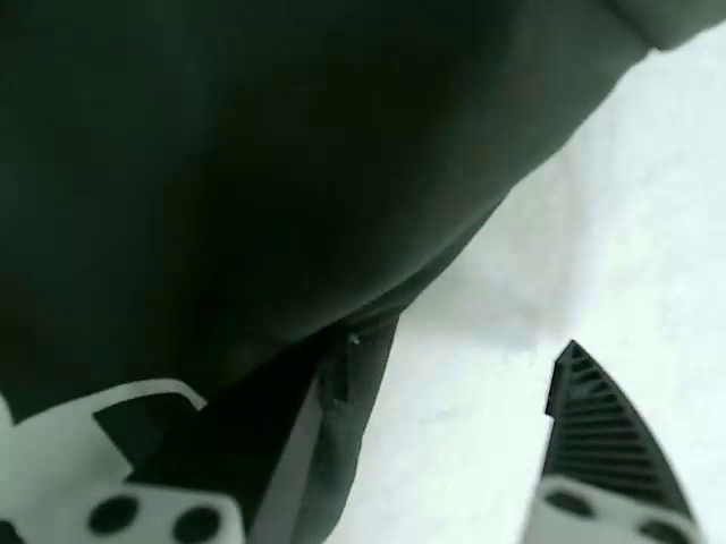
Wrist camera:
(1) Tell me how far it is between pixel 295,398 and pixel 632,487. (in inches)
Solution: 2.4 inches
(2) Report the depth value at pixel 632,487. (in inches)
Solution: 3.2 inches
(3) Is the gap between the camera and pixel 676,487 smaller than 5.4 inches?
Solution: Yes
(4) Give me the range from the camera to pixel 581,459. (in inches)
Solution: 3.4 inches
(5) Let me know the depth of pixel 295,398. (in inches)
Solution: 4.1 inches
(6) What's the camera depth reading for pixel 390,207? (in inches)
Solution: 4.3 inches
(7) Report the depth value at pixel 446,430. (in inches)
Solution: 5.6 inches
